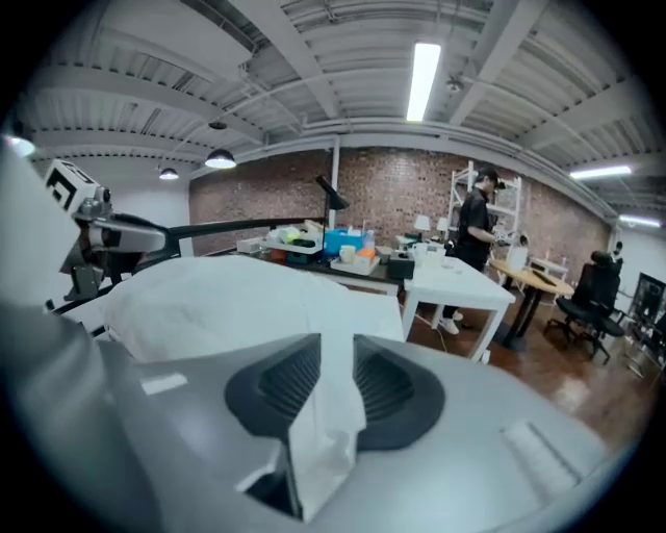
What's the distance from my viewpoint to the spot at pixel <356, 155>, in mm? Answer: around 2590 millimetres
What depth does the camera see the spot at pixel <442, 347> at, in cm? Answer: around 117.6 centimetres
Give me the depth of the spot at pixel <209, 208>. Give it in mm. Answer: around 4062 millimetres
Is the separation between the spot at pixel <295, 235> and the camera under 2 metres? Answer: yes
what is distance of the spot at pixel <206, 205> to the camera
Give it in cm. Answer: around 408.7 centimetres
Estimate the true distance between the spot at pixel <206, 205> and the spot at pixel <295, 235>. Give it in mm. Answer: around 5245 millimetres
